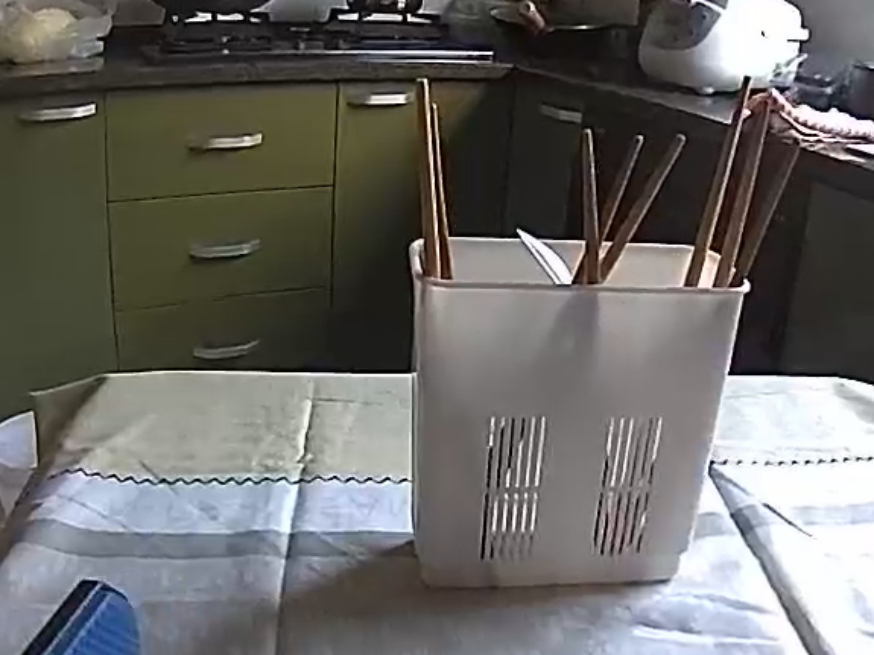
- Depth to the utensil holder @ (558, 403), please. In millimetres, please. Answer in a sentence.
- The estimated depth of the utensil holder @ (558, 403) from the camera is 404 millimetres.
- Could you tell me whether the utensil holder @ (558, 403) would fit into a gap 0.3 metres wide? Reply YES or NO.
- YES
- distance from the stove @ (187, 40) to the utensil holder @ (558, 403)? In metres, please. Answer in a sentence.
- The 3D distance between the stove @ (187, 40) and the utensil holder @ (558, 403) comes to 1.745 metres.
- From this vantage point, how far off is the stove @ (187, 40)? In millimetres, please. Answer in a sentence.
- The distance from the camera to the stove @ (187, 40) is 1846 millimetres.
